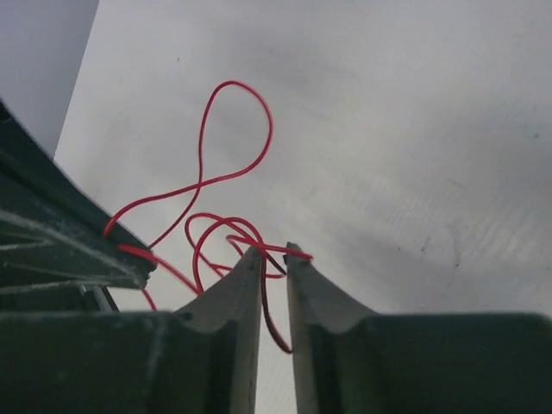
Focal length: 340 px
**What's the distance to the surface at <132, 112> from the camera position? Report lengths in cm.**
40.6 centimeters.

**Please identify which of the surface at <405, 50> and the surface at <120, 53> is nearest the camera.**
The surface at <405, 50>.

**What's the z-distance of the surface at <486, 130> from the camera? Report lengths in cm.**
16.1 centimeters.

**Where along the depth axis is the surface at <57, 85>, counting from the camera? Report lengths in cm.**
58.7 centimeters.

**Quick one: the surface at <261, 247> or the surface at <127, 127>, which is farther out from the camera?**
The surface at <127, 127>.

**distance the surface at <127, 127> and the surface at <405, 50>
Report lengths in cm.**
33.9 centimeters.

